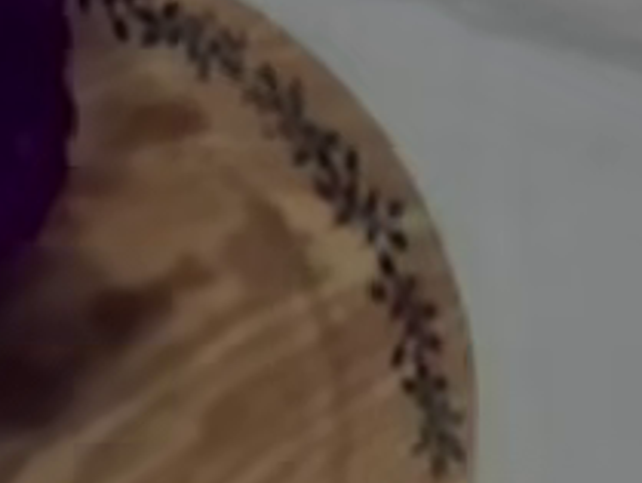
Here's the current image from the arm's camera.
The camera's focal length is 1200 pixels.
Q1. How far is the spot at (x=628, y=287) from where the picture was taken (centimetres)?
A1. 45.8

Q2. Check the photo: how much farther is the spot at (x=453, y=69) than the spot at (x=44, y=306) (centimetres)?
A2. 7.8

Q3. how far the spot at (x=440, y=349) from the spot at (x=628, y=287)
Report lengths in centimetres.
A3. 9.8

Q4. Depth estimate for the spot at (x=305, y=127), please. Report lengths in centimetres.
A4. 39.4

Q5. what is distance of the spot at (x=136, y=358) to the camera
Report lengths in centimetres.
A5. 36.4

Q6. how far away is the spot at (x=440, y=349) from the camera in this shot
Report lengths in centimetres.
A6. 40.5

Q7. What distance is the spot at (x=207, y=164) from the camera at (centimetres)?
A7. 38.0

